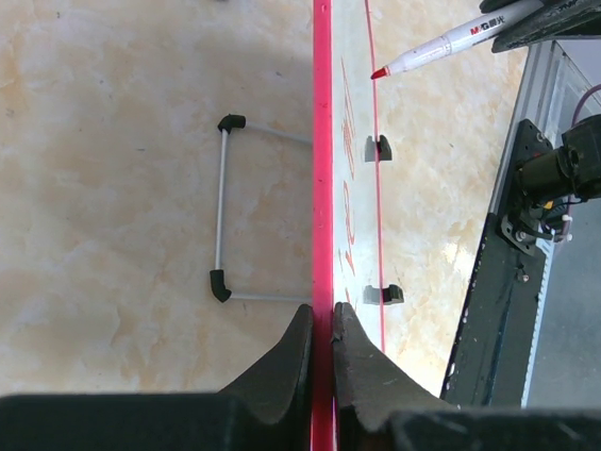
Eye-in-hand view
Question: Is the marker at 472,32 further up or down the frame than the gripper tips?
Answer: up

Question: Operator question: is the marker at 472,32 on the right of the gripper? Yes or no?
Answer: yes

